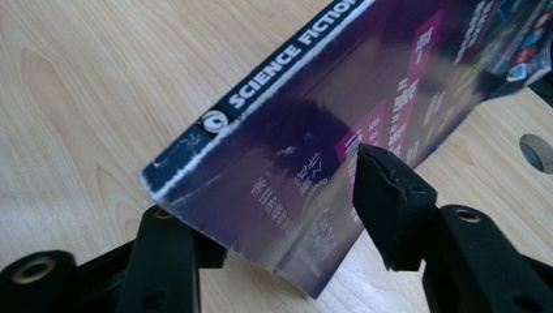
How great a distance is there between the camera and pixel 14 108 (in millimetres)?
213

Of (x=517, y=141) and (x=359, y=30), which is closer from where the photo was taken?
(x=359, y=30)

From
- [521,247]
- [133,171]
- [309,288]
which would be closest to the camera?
[309,288]

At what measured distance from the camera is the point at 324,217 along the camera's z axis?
12.9 cm

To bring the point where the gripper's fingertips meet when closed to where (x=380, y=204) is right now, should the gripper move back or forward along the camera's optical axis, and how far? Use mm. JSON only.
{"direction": "back", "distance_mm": 26}

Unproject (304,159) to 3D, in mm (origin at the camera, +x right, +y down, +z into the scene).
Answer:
(9, 1, 83)

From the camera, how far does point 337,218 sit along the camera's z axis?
155 mm

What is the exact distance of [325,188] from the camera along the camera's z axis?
0.349ft

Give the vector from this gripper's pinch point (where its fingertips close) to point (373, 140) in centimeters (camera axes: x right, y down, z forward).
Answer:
(3.4, -1.6, 1.2)

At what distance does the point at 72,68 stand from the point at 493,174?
16.08 inches

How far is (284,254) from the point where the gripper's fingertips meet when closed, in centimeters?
3.7

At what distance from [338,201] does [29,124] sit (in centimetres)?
23.2

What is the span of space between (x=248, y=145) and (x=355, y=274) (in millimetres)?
189

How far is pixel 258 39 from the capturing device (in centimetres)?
29.6

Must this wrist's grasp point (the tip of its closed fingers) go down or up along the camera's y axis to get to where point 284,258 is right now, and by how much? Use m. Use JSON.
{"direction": "down", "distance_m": 0.037}

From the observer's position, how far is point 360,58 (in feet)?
0.253

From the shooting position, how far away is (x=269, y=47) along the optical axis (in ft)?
0.965

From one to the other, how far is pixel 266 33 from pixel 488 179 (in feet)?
0.894

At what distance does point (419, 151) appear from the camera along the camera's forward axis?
0.725 feet

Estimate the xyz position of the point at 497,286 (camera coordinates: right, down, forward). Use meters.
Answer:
(0.040, 0.023, 0.050)

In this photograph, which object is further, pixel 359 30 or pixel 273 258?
pixel 273 258

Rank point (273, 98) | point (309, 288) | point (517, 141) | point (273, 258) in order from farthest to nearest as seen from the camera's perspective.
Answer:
point (517, 141) > point (309, 288) > point (273, 258) > point (273, 98)

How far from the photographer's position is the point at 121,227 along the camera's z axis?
0.637ft

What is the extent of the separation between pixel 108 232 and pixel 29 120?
109 millimetres

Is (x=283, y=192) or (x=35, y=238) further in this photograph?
(x=35, y=238)

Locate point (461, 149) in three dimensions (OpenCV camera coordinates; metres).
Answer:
(0.193, -0.008, 0.291)

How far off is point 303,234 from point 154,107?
176 millimetres
